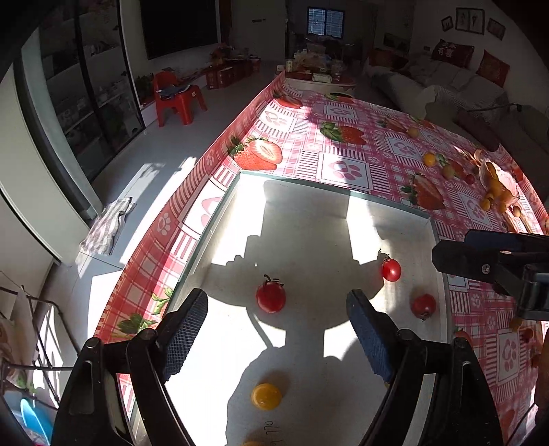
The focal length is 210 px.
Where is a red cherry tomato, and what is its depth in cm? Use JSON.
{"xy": [269, 294], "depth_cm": 14.4}
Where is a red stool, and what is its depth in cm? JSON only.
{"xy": [180, 104], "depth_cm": 144.4}
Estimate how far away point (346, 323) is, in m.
0.148
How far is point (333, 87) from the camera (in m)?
1.319
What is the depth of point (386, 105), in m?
1.875
